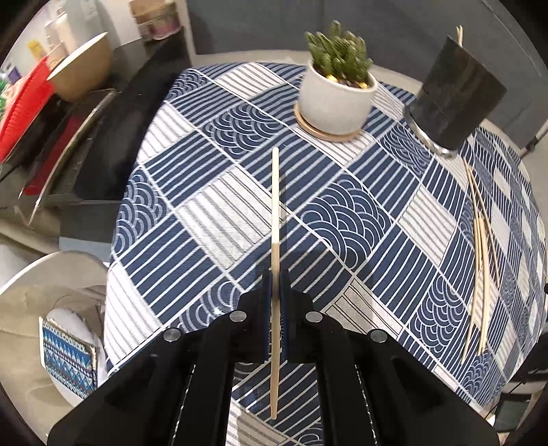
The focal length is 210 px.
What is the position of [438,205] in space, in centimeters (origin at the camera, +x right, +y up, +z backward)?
(19.9, 2.2, -19.5)

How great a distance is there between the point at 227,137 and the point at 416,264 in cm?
23.4

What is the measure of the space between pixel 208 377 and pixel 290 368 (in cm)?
11.9

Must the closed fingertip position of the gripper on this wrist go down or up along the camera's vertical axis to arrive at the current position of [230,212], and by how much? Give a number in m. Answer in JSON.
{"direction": "up", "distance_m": 0.044}

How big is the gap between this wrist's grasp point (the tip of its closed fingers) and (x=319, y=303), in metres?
0.052

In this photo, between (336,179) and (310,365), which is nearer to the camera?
(310,365)

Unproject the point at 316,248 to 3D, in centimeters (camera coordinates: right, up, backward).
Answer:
(3.6, -2.0, -17.1)

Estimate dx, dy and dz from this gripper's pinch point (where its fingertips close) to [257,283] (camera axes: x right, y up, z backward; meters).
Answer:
(-0.012, -0.012, -0.028)

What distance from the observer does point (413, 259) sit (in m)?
0.170

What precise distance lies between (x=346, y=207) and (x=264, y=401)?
18.4cm

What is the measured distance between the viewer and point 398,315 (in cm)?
15.2

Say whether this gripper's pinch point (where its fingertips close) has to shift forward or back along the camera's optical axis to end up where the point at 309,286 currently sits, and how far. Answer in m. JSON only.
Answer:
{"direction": "forward", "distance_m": 0.029}

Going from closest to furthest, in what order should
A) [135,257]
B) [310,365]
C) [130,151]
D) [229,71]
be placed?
1. [310,365]
2. [135,257]
3. [130,151]
4. [229,71]

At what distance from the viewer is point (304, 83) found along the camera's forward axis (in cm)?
17.1

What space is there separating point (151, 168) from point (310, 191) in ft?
0.542

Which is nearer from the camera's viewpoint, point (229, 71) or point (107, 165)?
point (107, 165)

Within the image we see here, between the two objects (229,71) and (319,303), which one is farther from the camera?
(229,71)

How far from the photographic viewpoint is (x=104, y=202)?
0.526 ft

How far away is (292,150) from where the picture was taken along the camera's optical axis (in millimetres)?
205

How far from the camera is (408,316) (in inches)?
5.96

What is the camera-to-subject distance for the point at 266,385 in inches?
5.10

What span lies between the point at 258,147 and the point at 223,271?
12.6 cm

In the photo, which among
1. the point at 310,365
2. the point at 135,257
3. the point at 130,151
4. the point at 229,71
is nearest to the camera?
the point at 310,365

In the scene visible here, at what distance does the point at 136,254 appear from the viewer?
0.160 m

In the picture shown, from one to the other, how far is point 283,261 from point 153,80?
285 mm

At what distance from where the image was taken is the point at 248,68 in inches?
10.08

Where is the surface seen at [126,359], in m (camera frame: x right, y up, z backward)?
(-0.131, -0.121, -0.125)
